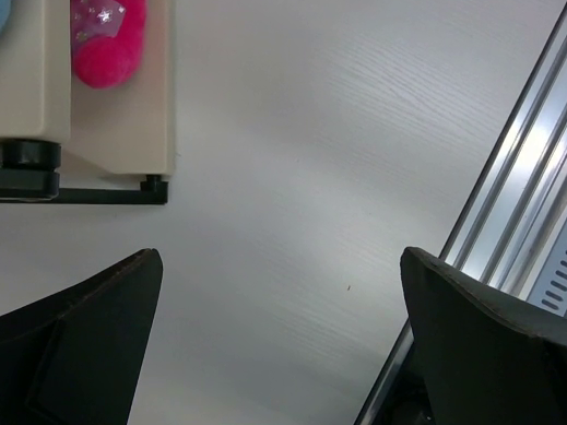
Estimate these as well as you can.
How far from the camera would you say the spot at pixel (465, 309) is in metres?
0.097
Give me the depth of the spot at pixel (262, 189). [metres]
0.417
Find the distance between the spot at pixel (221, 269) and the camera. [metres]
0.417
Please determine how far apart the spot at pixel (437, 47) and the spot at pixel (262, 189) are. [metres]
0.222
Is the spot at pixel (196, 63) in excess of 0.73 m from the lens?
No.
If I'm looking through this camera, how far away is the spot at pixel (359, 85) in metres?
0.417
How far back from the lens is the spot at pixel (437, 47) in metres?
0.417
